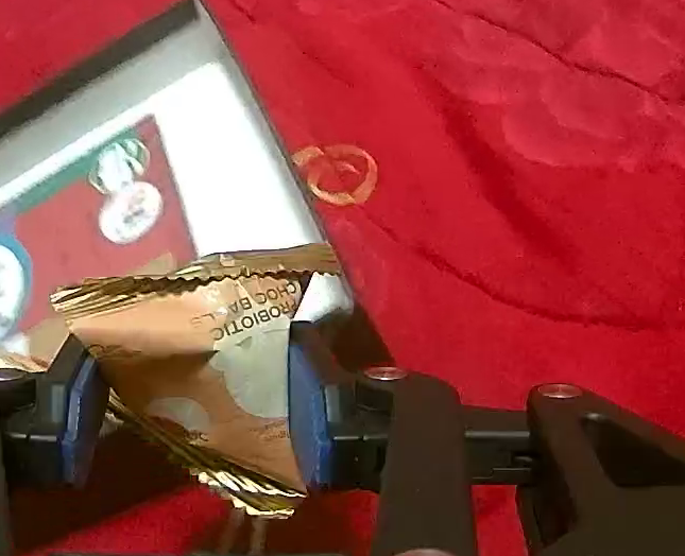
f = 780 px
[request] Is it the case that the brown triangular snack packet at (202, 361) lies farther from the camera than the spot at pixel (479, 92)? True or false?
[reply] false
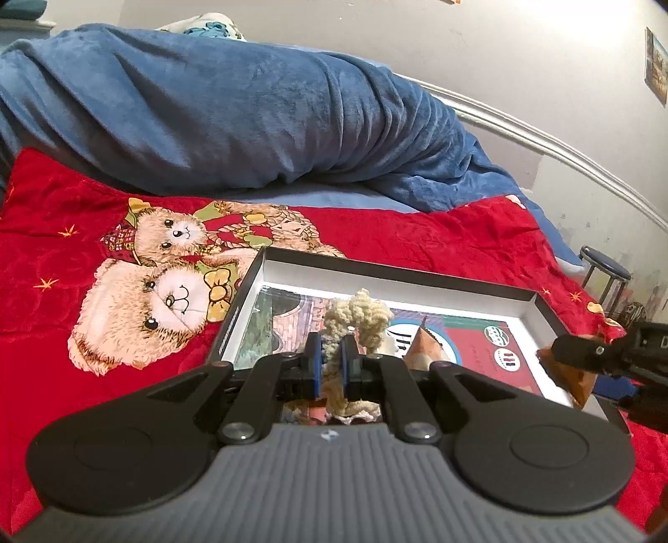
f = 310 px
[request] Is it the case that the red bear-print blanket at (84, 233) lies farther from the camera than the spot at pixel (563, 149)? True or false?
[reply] false
